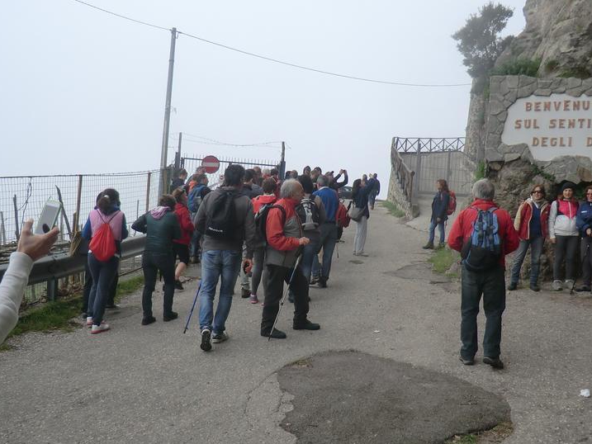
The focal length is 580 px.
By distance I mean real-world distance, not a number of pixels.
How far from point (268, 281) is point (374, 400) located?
2503mm

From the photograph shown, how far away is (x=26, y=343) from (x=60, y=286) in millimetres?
2566

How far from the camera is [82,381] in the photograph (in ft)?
18.2

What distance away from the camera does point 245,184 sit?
1085 centimetres

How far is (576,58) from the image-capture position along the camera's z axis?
33.7ft

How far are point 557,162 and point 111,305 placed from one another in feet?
25.5

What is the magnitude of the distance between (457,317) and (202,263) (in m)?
3.71

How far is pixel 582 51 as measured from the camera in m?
10.3

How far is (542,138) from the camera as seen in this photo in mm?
10156

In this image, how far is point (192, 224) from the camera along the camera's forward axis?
26.8 ft

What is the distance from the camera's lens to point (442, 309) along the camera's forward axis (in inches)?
335

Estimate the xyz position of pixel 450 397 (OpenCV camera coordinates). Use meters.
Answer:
(1.33, 1.52, 4.92)

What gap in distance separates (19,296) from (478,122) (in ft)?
92.3

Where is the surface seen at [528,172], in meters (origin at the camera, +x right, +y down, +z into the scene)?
(4.08, -0.87, 10.18)

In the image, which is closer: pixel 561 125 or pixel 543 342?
pixel 543 342

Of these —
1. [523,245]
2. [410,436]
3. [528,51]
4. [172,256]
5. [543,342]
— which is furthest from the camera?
[528,51]

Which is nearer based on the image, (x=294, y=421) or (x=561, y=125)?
(x=294, y=421)

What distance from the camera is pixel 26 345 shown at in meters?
6.79

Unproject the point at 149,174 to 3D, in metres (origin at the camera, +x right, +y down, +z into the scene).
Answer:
(-3.19, -1.02, 12.62)

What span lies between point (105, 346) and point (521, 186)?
292 inches

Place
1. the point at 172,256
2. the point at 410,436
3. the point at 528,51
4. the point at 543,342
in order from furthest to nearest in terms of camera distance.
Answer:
the point at 528,51 > the point at 172,256 > the point at 543,342 > the point at 410,436

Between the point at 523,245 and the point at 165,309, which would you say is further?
the point at 523,245

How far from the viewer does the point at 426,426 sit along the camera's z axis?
14.2ft
